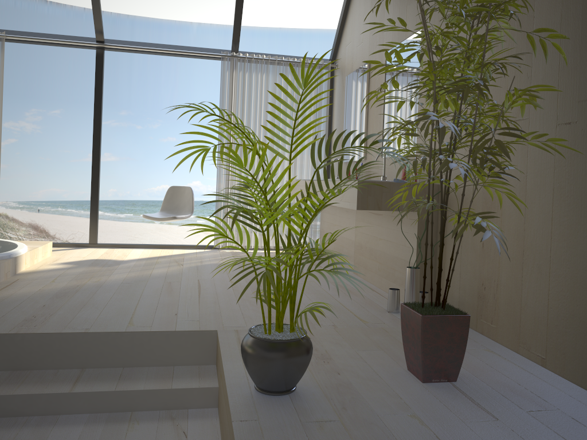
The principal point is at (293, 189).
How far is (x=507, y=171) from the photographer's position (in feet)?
8.11

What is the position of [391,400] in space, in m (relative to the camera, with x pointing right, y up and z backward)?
(0.34, -0.73, -1.76)

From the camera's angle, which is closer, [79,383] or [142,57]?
[79,383]

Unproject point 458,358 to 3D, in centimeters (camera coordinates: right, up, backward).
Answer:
(63, -65, -194)

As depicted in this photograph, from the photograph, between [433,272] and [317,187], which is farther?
[317,187]

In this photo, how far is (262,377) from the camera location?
1.72 meters

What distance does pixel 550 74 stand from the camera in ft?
7.23

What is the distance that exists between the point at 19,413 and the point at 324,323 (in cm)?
145

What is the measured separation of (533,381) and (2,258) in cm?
338

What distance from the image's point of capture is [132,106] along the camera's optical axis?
1505 cm

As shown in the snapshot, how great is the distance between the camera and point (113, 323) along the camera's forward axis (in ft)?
8.39

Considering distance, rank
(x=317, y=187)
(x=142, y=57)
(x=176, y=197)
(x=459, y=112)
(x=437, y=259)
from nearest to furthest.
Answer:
(x=459, y=112), (x=437, y=259), (x=317, y=187), (x=176, y=197), (x=142, y=57)

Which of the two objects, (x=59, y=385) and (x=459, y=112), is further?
(x=59, y=385)

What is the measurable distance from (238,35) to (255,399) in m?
4.29

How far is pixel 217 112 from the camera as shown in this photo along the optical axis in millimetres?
15542

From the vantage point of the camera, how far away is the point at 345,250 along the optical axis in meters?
4.56

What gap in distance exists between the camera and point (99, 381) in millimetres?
2250

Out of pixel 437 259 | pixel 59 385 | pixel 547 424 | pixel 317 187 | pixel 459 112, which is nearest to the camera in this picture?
pixel 547 424

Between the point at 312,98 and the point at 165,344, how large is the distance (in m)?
1.46

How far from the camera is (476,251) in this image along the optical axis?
8.90 feet

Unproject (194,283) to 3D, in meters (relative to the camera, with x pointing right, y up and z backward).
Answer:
(-0.70, -0.67, -3.61)

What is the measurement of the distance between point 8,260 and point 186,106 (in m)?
2.53

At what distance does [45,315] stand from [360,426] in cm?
185
